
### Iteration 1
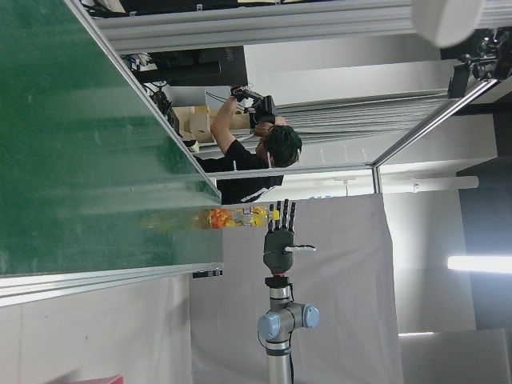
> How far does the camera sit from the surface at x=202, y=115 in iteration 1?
Approx. 2.00 meters.

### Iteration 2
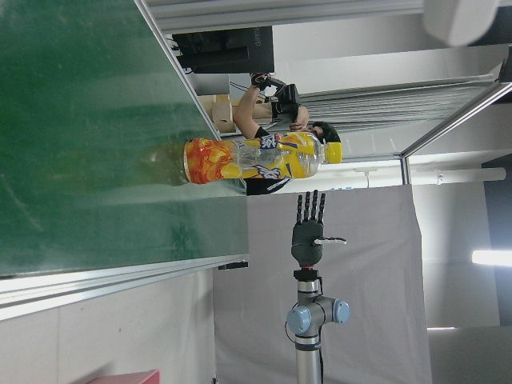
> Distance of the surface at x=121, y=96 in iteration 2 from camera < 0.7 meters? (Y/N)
Y.
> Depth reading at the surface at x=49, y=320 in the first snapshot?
Approx. 0.63 meters.
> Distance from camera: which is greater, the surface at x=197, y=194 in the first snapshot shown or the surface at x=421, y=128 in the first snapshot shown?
The surface at x=421, y=128 in the first snapshot shown.
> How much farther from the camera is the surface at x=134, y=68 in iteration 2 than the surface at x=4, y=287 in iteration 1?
0.11 meters.
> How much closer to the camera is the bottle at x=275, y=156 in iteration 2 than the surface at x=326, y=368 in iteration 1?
1.05 meters.
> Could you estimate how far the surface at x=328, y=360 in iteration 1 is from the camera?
Approx. 1.62 meters.
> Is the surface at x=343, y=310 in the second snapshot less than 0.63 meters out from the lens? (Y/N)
N.
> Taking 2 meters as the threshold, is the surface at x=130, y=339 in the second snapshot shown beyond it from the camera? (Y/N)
N.
